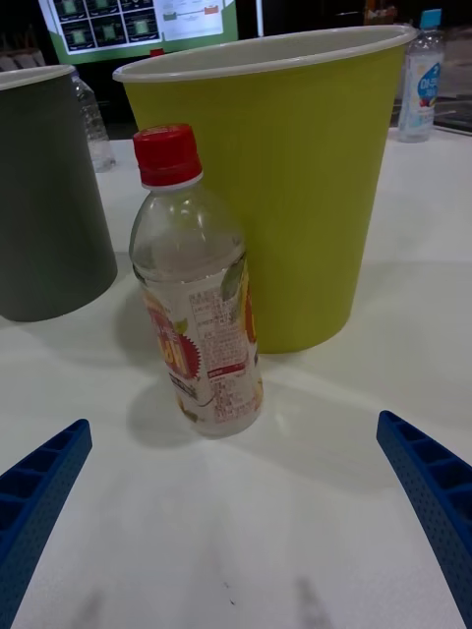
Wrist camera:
<question>Determine whether the bottle is wider than 6 in. Return a boolean.</question>
<answer>False</answer>
<question>Is it the dark gray cup-shaped bin seen at (44,196) or the green bin seen at (284,178) that's closer to the camera?</question>
<answer>The green bin.</answer>
<question>I want to know how far the bottle is from the camera. I need it in inches.</question>
<answer>Approx. 8 in.</answer>
